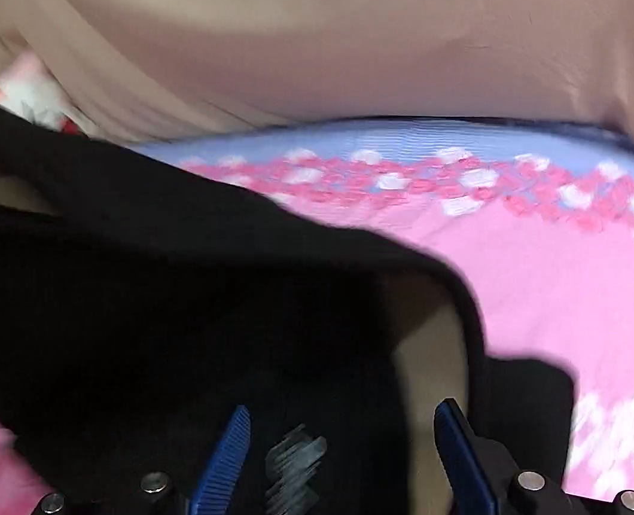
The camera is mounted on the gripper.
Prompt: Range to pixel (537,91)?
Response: Somewhere near 0.347 m.

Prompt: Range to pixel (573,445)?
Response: Somewhere near 0.130 m.

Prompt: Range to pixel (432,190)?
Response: Somewhere near 0.333 m.

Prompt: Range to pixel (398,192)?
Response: Somewhere near 0.340 m.

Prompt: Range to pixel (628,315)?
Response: Somewhere near 0.176 m.

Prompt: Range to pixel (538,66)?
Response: Somewhere near 0.318 m.

